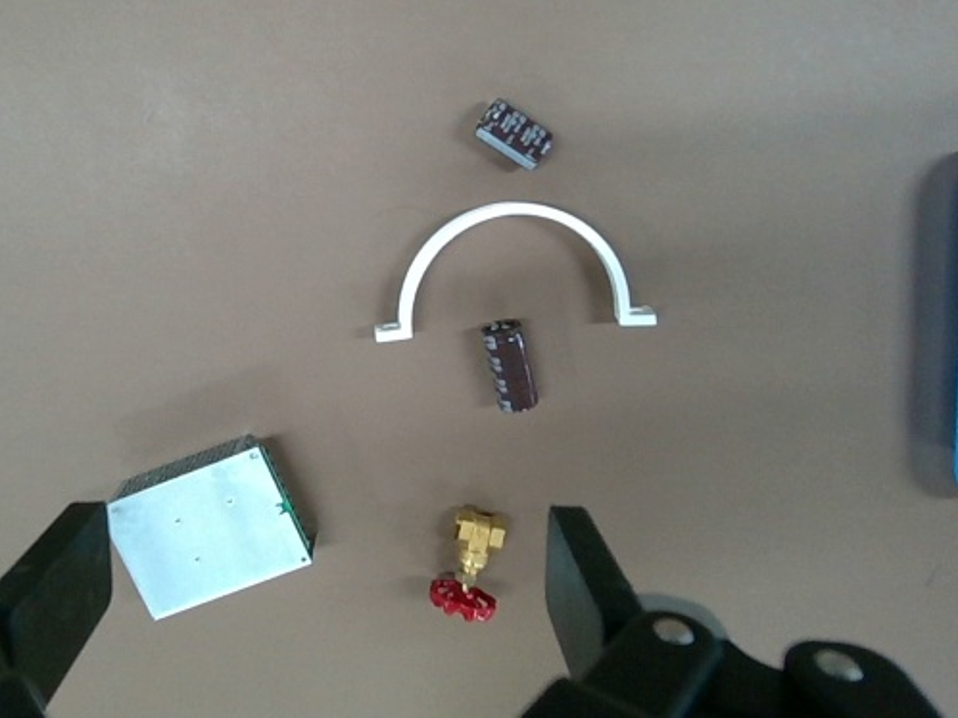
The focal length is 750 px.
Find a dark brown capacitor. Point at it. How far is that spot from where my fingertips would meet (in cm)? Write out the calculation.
Where the fingertips would meet: pixel (328, 546), depth ~ 16.4 cm
Dark brown capacitor: pixel (503, 335), depth ~ 52.6 cm
Forward = object depth - fingertip depth = 52.6 - 16.4 = 36.2 cm
Right of the fingertips ~ 10.1 cm
Down from the fingertips ~ -1.3 cm
Total distance = sqrt(forward**2 + right**2 + down**2) = sqrt(36.2**2 + 10.1**2 + (-1.3)**2) = 37.6 cm
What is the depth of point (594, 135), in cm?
52.5
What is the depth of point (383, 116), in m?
0.525
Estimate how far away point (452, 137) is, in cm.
52.7
